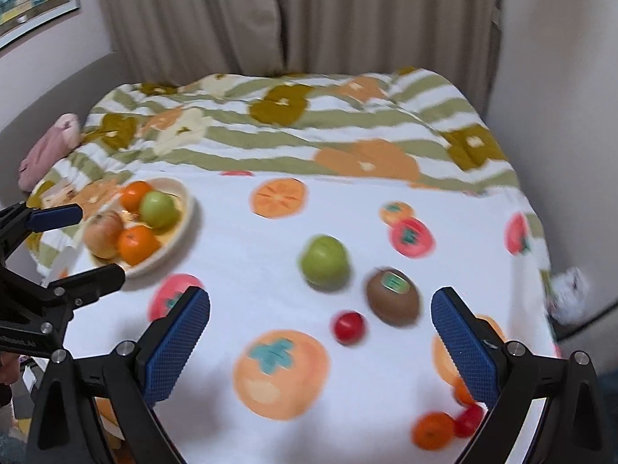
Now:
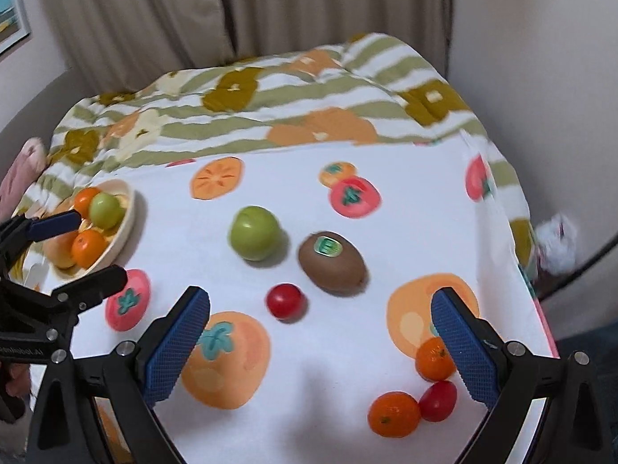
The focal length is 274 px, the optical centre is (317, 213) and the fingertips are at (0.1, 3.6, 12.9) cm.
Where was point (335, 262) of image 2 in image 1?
[401, 298]
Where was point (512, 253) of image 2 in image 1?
[541, 305]
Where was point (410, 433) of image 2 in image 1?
[444, 446]
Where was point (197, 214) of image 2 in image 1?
[260, 231]
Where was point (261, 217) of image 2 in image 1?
[336, 248]
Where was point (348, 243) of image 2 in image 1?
[411, 281]
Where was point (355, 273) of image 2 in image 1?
[412, 309]
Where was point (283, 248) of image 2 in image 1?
[347, 277]
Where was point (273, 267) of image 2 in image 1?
[337, 294]
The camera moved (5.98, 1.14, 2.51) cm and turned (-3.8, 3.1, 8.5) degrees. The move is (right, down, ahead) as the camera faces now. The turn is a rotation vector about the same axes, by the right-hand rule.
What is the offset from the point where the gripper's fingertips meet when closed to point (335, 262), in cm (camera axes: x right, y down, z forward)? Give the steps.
Same point in image 1: (401, 298)
Lens distortion: too large to triangulate
Estimated depth ≈ 22.5 cm
Right of the camera = (x − centre x) × depth / focal length = (335 − 317) × 22.5 / 274 = 1.5 cm
Down from the camera = (y − centre y) × depth / focal length = (262 − 213) × 22.5 / 274 = 4.0 cm
From the fingertips = (right, down, depth) − fingertips = (1.5, 4.0, 22.5) − (0.1, 3.6, 12.9) = (1.4, 0.4, 9.6) cm
If I closed now, would that point be between the fingertips? no
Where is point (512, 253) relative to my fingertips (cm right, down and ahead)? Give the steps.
Same point in image 1: (541, 305)
Lens distortion: too large to triangulate
Estimated depth ≈ 18.1 cm
Right of the camera ≈ 15.9 cm
Down from the camera ≈ 3.3 cm
From the fingertips = (right, down, depth) − fingertips = (15.9, 3.3, 18.1) − (0.1, 3.6, 12.9) = (15.8, -0.3, 5.2) cm
If I closed now, would that point be between the fingertips? no
